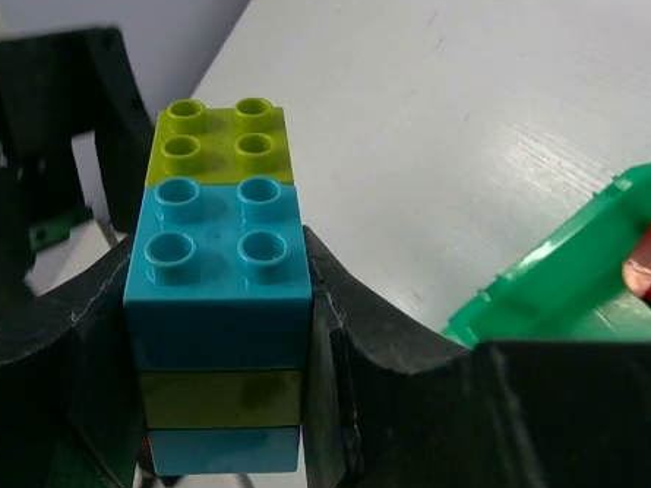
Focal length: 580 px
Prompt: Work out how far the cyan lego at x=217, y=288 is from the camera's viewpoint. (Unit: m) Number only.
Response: 0.096

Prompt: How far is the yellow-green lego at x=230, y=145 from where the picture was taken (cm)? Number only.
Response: 13.2

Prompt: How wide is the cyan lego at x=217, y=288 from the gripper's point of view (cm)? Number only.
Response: 3.1

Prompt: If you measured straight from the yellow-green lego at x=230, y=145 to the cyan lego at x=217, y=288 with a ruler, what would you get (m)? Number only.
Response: 0.044

